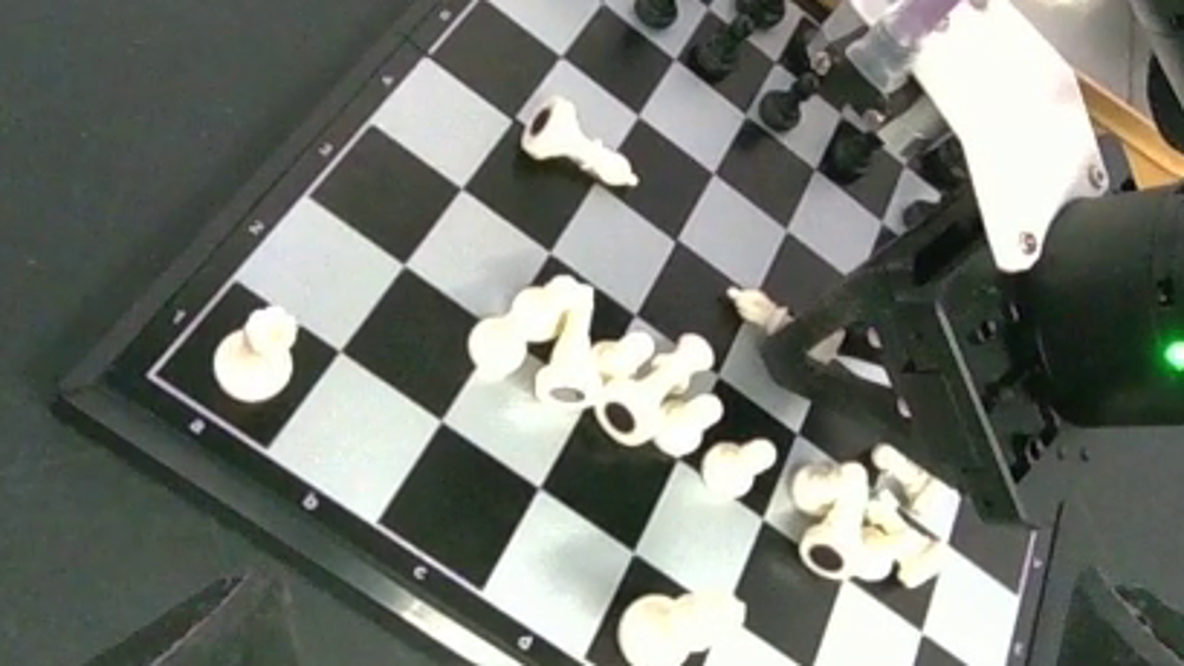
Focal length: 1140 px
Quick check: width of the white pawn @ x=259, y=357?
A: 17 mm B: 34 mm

A

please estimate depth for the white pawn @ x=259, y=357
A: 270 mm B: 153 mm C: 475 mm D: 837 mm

A

